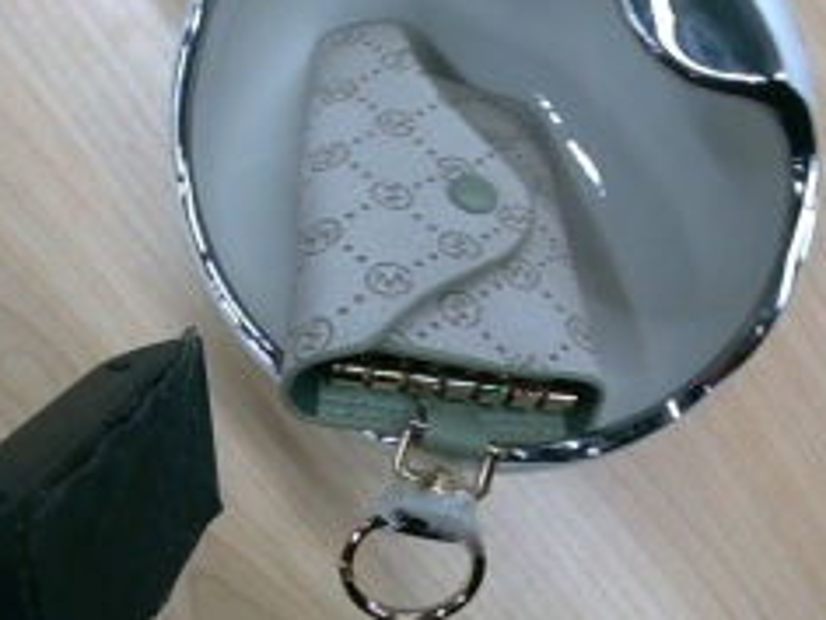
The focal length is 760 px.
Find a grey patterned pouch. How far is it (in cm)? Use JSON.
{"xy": [439, 320], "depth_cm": 14.2}
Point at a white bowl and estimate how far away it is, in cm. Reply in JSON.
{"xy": [673, 1], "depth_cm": 13.0}
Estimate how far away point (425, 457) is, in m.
0.144
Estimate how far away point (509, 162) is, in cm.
17.8
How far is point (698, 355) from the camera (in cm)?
15.5
